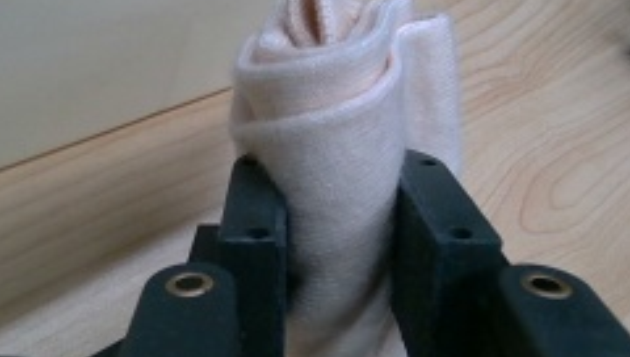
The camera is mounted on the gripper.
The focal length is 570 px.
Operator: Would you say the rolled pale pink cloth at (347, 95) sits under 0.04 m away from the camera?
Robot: no
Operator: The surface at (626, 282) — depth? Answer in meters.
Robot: 0.23 m
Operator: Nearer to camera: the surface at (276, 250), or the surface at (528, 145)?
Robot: the surface at (276, 250)
